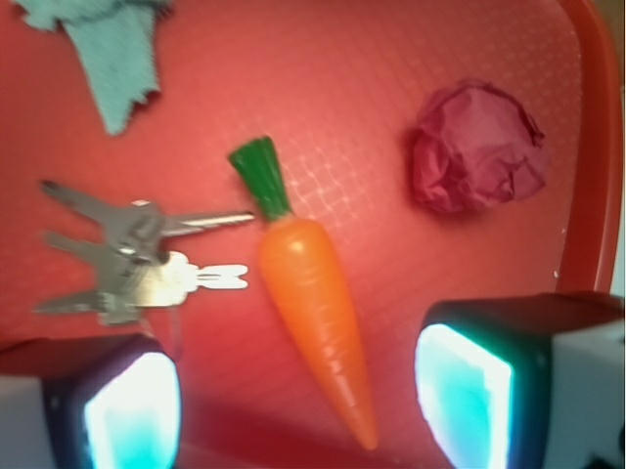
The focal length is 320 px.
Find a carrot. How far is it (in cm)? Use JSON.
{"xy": [315, 308], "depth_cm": 11.1}
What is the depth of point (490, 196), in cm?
11.2
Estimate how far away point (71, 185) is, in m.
0.133
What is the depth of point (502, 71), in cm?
14.7
